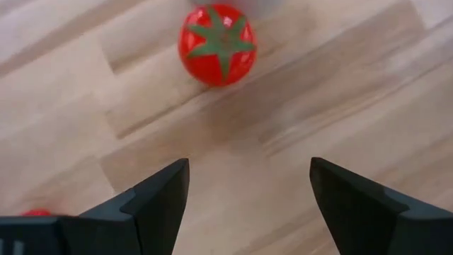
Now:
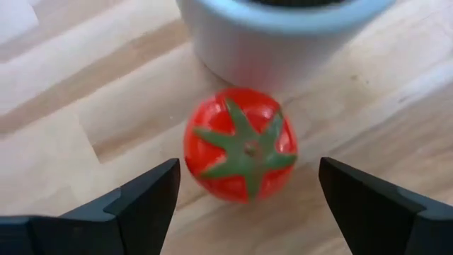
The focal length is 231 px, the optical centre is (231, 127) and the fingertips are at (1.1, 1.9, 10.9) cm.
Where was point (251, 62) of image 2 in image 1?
out of view
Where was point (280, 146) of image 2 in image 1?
[243, 37]
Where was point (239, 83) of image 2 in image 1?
[217, 3]
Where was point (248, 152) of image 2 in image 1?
[221, 40]
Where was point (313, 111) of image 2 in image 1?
[276, 34]
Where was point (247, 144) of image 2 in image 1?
[221, 35]
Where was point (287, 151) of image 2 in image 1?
[248, 41]
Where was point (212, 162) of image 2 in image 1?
[197, 46]
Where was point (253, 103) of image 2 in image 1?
[225, 10]
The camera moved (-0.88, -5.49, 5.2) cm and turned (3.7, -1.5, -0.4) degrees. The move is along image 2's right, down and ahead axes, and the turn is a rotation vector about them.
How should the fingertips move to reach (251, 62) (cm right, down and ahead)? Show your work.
Match in image 1: out of view, so can't triangulate
Depth by eye ~ 9.6 cm
Right of the camera = (x - centre x) * depth / focal length = (251 - 231) * 9.6 / 231 = 0.8 cm
Down from the camera = (y - centre y) * depth / focal length = (62 - 127) * 9.6 / 231 = -2.7 cm
Offset = (right, down, depth) - fingertips = (0.8, -2.7, 9.6) - (1.1, 1.9, 10.9) = (-0.3, -4.6, -1.3) cm
If I closed now, would that point be between the fingertips? no
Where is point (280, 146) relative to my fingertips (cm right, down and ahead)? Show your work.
Match in image 1: (243, 37)
Lens distortion: small
With the camera's turn undone = (243, 37) rotated by (-3.7, 1.5, 0.4) degrees = (249, 54)
Disparity in y = 54 - 146 = -92 px
Pixels from centre = 54 - 127 = -73 px
Depth = (focal length * move down - pixels from centre * move ahead) / disparity = (231 * (-5.49) - (-73) * 5.2) / (-92) = (-1268.19 - (-379.6)) / (-92) = -888.59 / (-92) = 9.7 cm
Right of the camera = (x - centre x) * depth / focal length = (280 - 231) * 9.7 / 231 = 2.1 cm
Down from the camera = (y - centre y) * depth / focal length = (146 - 127) * 9.7 / 231 = 0.8 cm
Offset = (right, down, depth) - fingertips = (2.1, 0.8, 9.7) - (1.1, 1.9, 10.9) = (1.0, -1.1, -1.2) cm
If I closed now, would that point be between the fingertips? maybe
